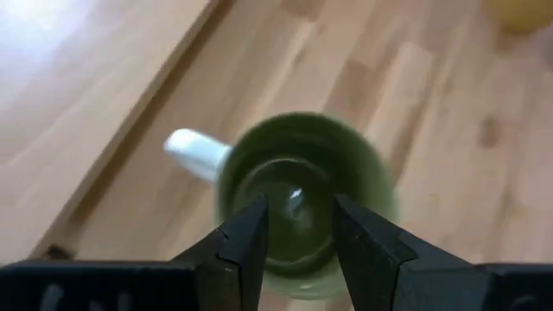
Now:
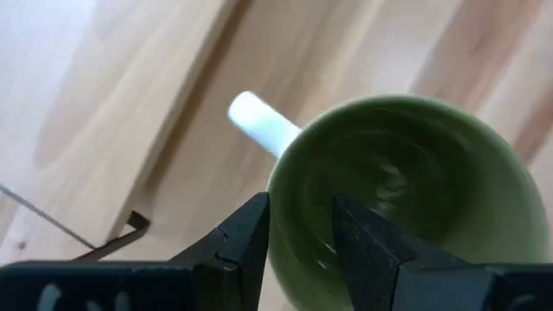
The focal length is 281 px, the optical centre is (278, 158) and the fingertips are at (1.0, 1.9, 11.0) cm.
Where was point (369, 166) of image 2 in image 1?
[282, 191]
